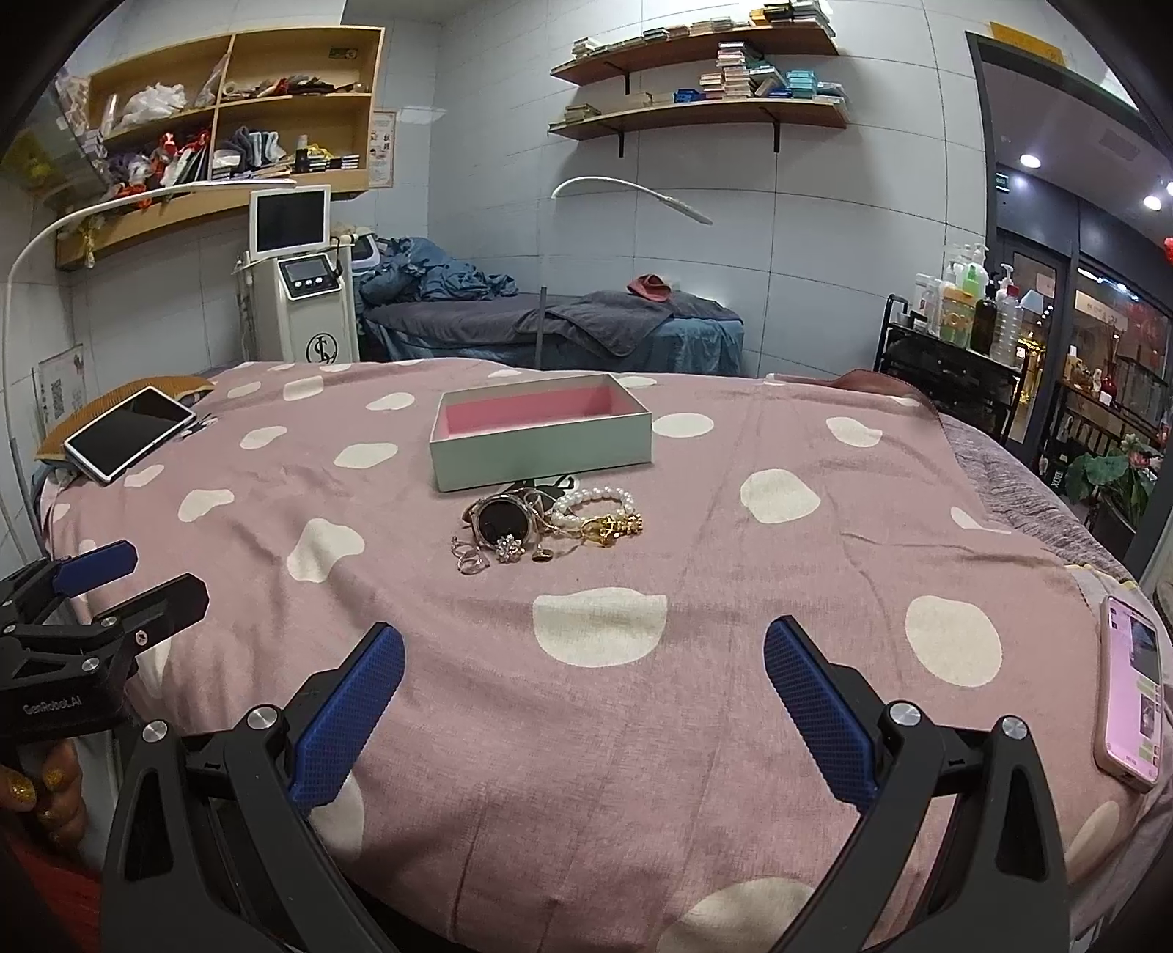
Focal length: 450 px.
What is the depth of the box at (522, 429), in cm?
39.1
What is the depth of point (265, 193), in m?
1.06
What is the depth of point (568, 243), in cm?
186.4
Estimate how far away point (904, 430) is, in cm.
43.2
